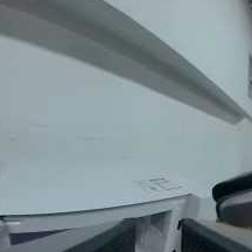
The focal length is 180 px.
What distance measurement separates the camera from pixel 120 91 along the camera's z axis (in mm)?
782

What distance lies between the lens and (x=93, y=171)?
43.0cm

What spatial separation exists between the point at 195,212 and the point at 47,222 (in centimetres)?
27.4

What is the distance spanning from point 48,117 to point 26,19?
33.4 centimetres

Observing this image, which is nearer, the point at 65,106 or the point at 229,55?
the point at 65,106

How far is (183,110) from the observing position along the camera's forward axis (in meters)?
1.12

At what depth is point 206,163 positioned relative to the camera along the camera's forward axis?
4.599ft

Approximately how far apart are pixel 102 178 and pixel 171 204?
0.531ft

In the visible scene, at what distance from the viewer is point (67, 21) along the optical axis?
0.60m

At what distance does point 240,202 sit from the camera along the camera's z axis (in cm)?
11.2

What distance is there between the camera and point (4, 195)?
0.24m

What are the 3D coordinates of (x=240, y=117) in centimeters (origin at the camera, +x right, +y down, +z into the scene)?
(147.3, -12.6, 196.2)

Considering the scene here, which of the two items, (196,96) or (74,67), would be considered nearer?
(74,67)

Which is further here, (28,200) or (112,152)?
(112,152)

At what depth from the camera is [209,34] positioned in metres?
1.00

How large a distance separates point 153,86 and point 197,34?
16.43 inches

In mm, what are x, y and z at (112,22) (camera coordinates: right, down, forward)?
(-61, -391, 625)
